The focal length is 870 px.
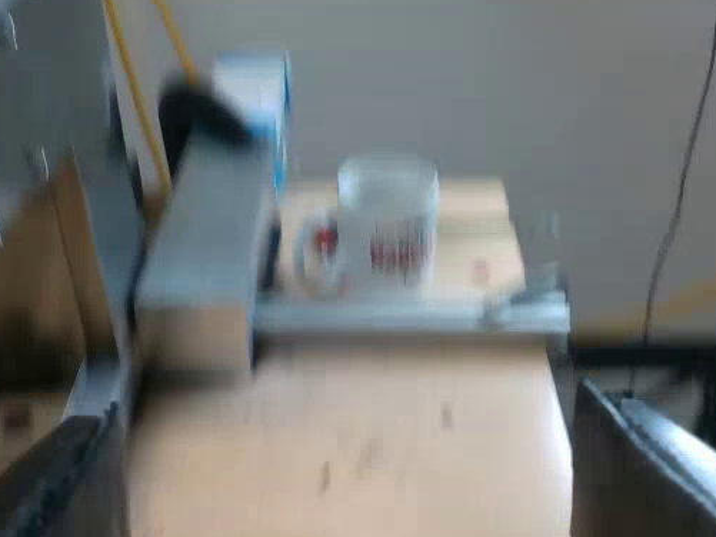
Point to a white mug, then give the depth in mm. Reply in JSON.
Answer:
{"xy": [386, 234], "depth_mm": 682}

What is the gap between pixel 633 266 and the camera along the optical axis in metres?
1.551

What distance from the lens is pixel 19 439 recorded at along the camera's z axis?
0.536m

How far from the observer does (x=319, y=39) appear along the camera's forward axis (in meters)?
1.308

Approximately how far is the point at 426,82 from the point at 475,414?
2.727 ft

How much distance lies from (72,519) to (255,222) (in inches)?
23.69

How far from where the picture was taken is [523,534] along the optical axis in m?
0.524

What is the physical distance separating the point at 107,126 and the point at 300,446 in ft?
0.815

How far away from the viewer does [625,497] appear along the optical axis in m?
0.100

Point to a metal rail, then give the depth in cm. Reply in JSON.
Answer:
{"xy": [412, 316], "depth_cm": 65.8}

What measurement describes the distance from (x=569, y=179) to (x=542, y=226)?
0.311 ft

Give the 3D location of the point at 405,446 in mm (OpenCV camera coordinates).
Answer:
(31, 119, 584)

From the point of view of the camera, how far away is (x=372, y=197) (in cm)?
73.2

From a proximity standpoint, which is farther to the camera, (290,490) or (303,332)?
(303,332)

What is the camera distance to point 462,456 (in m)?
0.576

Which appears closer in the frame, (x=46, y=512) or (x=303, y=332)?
(x=46, y=512)

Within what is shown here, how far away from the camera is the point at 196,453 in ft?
1.898

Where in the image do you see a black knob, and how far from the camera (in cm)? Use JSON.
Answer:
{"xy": [205, 113], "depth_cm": 81.9}

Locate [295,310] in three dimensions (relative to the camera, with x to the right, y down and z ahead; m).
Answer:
(-0.048, 0.032, 0.665)

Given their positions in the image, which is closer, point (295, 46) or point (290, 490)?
point (290, 490)
